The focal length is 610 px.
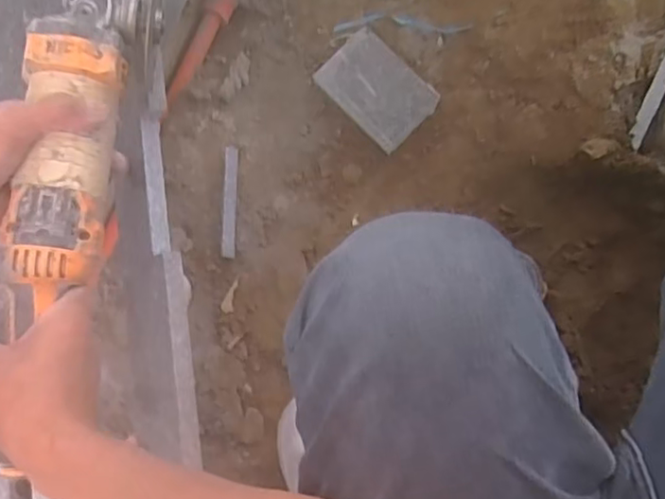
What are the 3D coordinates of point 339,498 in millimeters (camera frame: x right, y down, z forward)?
(3, 130, 318)

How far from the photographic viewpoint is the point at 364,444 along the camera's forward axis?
0.984 feet

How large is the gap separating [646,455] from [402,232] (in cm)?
21.2

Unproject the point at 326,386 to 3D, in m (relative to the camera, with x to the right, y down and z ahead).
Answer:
(-0.003, 0.070, 0.308)

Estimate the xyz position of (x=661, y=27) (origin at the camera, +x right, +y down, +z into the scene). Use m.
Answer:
(0.347, -0.234, 0.642)

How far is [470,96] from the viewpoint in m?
0.67

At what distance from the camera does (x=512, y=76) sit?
0.66m

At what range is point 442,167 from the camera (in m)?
0.68

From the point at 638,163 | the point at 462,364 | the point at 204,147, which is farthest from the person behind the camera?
the point at 204,147

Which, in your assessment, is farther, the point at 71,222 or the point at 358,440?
the point at 71,222

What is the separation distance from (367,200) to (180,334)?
0.27 meters

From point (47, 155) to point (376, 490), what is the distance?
12.39 inches

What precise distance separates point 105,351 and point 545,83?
22.27 inches

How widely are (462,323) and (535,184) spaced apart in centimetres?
42.5

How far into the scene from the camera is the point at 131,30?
47.7 centimetres

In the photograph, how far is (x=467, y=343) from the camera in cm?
27.7

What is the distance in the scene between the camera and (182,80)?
2.282 feet

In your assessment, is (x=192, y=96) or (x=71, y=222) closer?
(x=71, y=222)

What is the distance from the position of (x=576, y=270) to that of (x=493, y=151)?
15.7 cm

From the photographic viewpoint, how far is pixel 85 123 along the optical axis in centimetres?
43.1

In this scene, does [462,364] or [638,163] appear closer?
[462,364]

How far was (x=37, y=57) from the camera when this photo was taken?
437 millimetres

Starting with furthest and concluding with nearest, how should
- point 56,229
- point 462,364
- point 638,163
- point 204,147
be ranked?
point 204,147, point 638,163, point 56,229, point 462,364
